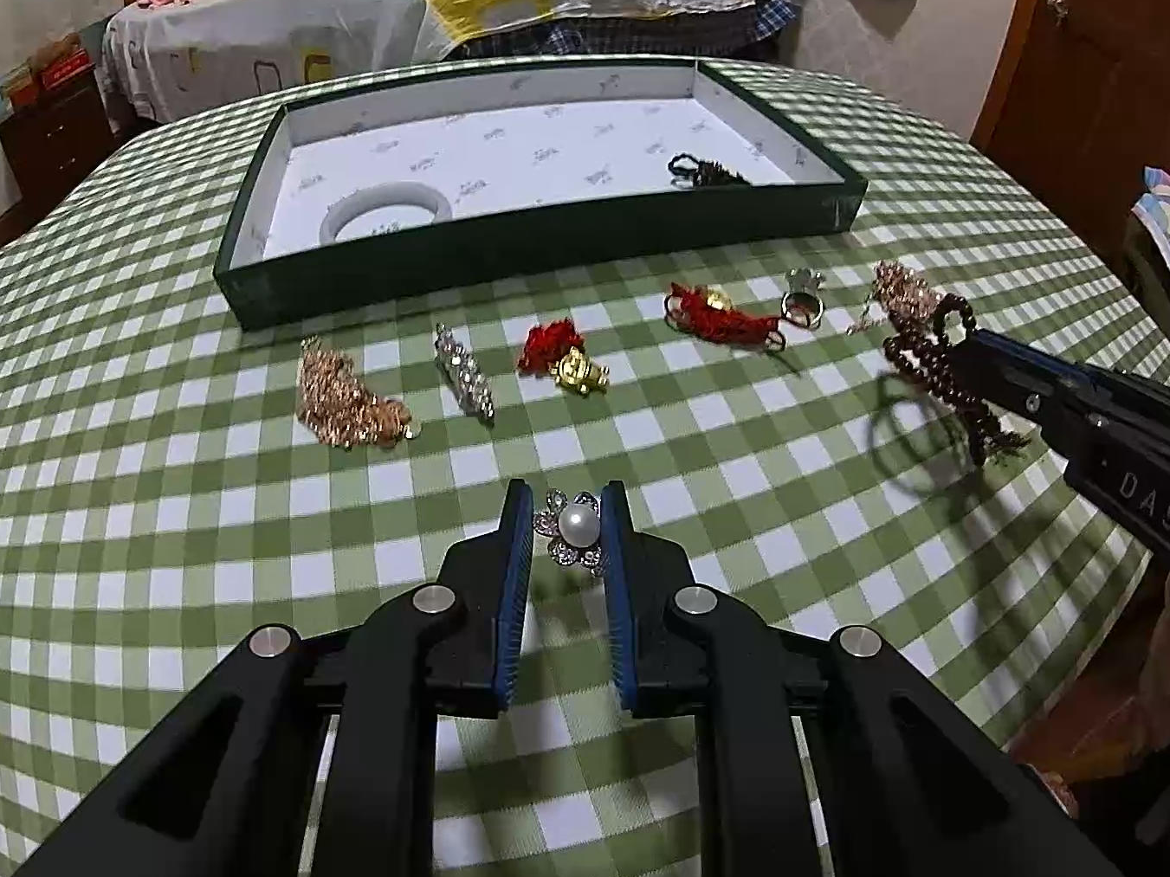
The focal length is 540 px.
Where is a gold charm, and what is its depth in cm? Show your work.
Position in the image: (574, 372)
Opposite edges: (560, 360), (602, 391)
Apparent size = √((602 - 560)² + (391 - 360)²) = 52 px
Actual size ≈ 1.9 cm
Distance = focal length · actual size / apparent size = 540 · 1.9 / 52 = 19.7 cm
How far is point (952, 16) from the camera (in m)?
1.05
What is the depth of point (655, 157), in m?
0.33
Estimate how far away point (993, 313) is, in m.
0.24
